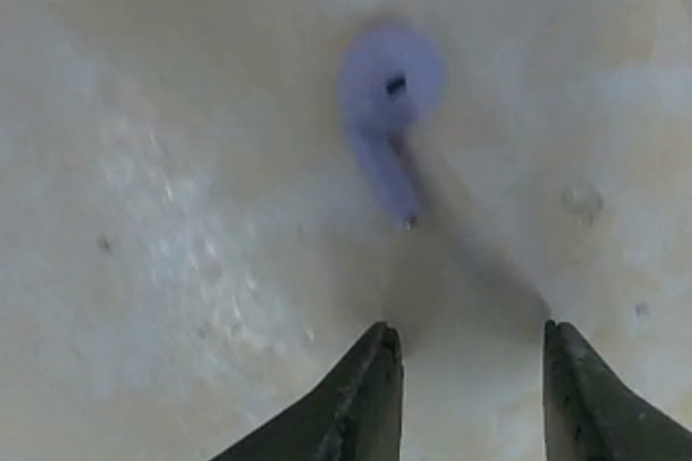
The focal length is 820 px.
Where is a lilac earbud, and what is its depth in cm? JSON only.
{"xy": [390, 81], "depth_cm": 13.0}
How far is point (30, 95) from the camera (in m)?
0.13
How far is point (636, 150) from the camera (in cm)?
13.8
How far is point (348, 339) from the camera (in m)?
0.15
